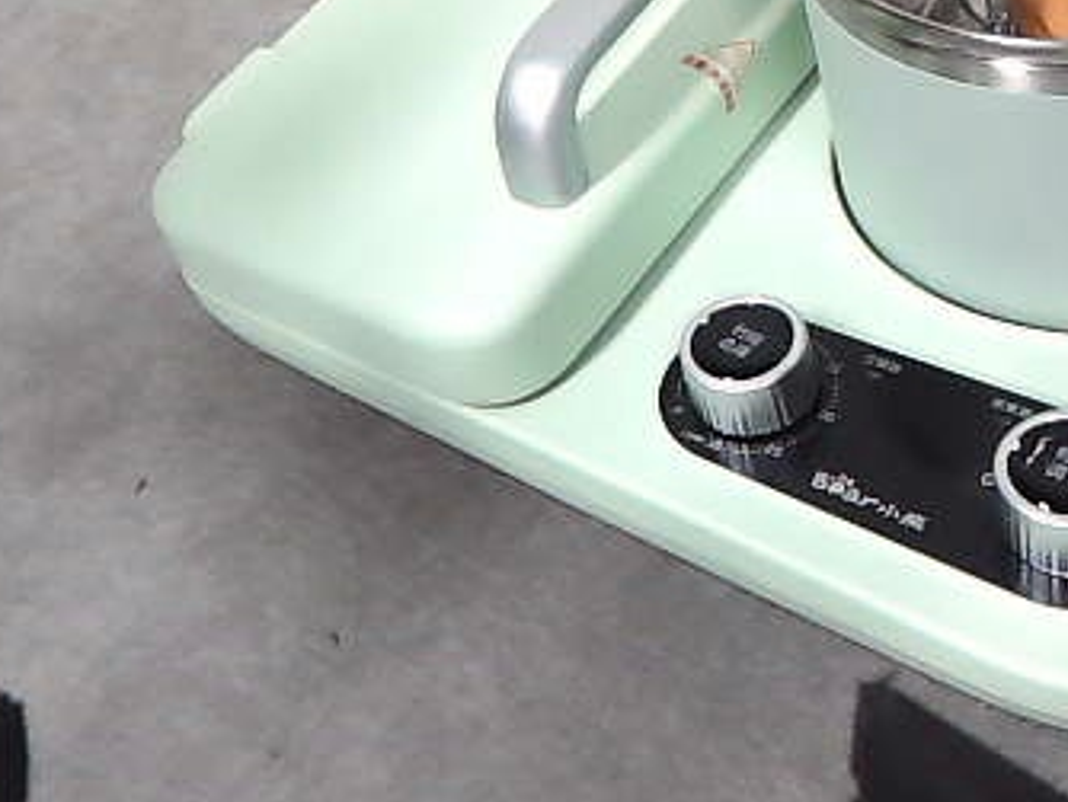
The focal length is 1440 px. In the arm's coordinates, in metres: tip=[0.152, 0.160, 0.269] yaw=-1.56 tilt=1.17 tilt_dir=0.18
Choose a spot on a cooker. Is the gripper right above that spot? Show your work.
Cooker: pixel (893, 557)
Where the gripper would land: below the image
Offset right in the image: about 0.041 m
Offset up in the image: about 0.146 m
Image right, in the arm's axes = (cos(yaw), sin(yaw)) = (cos(-1.56), sin(-1.56)) = (0.011, -1.000)
Image up, in the arm's axes = (-sin(yaw), cos(yaw)) = (1.000, 0.011)
Move = offset right * image right + offset up * image up = 0.041 * (0.011, -1.000) + 0.146 * (1.000, 0.011) = (0.146, -0.039) m
New position = tip + move = (0.152, 0.160) + (0.146, -0.039) = (0.298, 0.121) m
Length of the move = sqrt(0.146^2 + (-0.039)^2) = 0.151 m
Lined up (within 0.02 m)? 0.151 >= 0.02, so no
